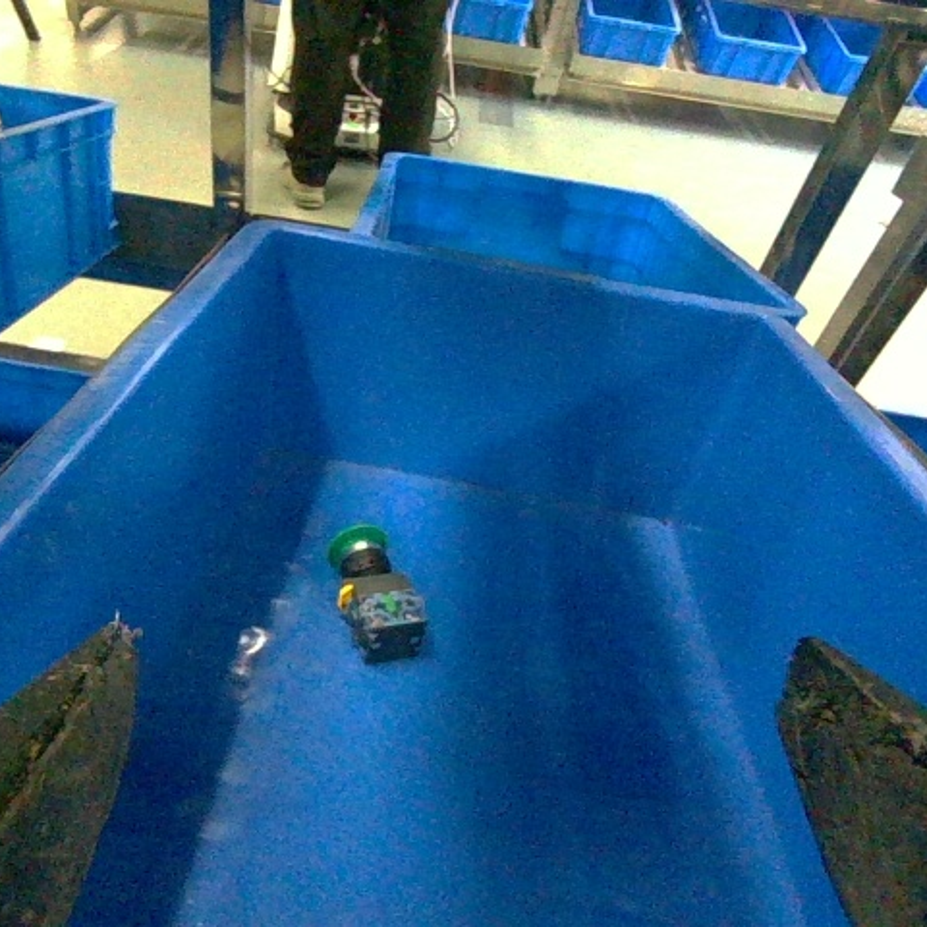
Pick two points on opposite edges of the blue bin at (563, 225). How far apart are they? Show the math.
True size ≈ 33.9 cm
Edge pixels: (374, 187), (747, 263)
Apparent size = sqrt((747 - 374)^2 + (263 - 187)^2) = 381 px
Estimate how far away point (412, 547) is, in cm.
51.3
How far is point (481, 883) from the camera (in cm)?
33.1
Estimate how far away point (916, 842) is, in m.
0.073
